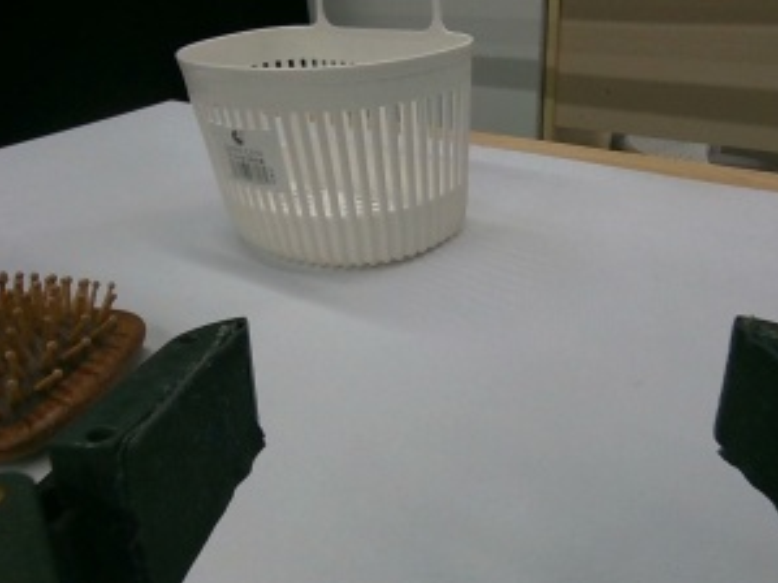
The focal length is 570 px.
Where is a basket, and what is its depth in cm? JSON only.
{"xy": [331, 141], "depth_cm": 25.4}
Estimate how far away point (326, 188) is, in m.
0.267
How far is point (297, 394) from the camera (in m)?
0.217
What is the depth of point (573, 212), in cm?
34.4
